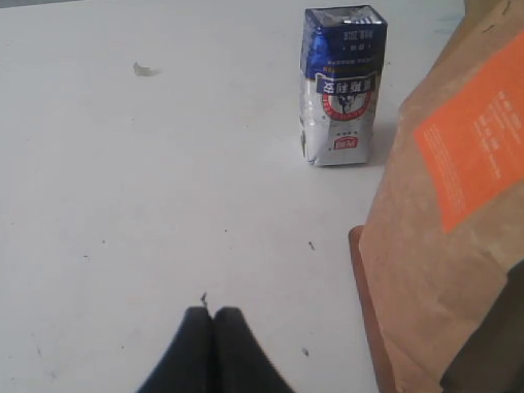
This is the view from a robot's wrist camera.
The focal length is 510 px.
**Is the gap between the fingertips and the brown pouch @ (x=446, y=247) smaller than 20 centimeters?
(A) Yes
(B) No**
(A) Yes

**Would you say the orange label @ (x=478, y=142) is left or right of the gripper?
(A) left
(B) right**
(B) right

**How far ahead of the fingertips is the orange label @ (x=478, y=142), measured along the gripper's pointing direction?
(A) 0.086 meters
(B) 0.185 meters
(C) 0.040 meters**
(A) 0.086 meters

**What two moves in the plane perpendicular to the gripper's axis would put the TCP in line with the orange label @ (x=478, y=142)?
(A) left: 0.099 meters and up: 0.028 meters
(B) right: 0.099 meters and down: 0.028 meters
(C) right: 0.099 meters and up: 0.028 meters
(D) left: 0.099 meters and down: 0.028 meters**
(C) right: 0.099 meters and up: 0.028 meters

